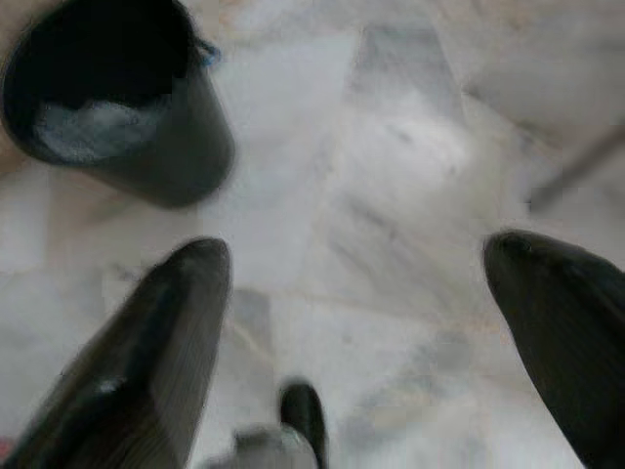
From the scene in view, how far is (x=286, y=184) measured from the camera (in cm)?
77.2

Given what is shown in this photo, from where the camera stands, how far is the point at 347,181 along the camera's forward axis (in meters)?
0.76

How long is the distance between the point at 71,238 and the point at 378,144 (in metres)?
0.66

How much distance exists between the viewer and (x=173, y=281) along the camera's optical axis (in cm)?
7.0

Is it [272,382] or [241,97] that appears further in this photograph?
[241,97]

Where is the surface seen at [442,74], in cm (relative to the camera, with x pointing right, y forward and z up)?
(27.7, 81.5, 32.2)

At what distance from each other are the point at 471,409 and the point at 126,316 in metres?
0.70

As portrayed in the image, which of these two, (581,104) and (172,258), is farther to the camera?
(581,104)

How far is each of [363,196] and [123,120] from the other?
1.573 feet

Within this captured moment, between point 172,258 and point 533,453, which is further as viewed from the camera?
point 533,453

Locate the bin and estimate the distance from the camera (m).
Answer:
[108,108], 0.738 m

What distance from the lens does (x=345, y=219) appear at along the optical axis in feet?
2.42

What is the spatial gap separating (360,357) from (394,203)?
28.1cm

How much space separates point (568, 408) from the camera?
0.07 meters

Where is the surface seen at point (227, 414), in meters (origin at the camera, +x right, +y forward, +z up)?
(-0.138, 0.670, -0.311)

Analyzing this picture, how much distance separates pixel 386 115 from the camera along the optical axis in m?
0.79

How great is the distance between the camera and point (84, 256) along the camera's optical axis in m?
0.82

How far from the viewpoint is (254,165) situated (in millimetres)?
795
